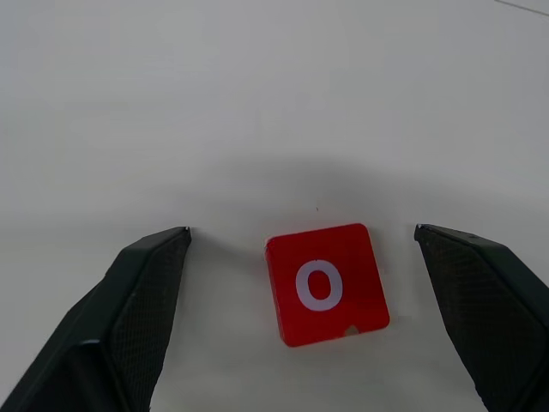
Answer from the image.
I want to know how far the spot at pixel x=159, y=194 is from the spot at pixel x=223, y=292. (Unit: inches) Approx. 1.4 inches.
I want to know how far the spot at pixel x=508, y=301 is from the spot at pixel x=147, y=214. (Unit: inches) Approx. 3.7 inches.
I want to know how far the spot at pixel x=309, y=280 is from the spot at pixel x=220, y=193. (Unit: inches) Approx. 1.5 inches.
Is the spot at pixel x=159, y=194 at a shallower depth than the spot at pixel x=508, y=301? Nope.
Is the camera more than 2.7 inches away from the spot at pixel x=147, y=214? Yep.
